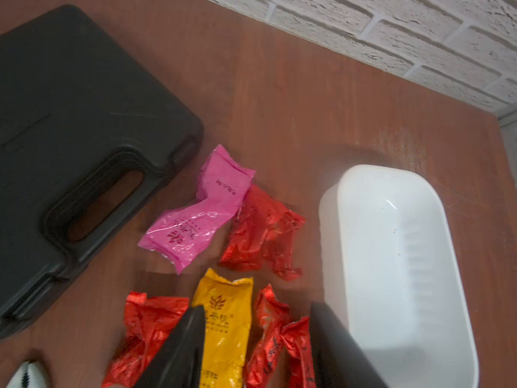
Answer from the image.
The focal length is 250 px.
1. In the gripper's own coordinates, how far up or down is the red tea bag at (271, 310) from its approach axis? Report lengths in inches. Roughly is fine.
Down 6 in
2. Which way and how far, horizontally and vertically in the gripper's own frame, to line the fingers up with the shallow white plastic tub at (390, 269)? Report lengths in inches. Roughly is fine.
Right 7 in; down 7 in
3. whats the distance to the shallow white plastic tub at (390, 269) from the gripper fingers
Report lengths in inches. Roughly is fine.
13 in
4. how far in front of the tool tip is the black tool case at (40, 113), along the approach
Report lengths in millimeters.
154 mm
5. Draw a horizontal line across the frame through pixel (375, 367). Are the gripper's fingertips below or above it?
Above
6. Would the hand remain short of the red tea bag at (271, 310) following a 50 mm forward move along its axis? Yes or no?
Yes
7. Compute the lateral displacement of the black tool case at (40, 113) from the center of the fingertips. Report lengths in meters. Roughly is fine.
Left 0.19 m
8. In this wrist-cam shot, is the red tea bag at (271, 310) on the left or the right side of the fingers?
Right
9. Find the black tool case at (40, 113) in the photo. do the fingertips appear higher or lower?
Lower
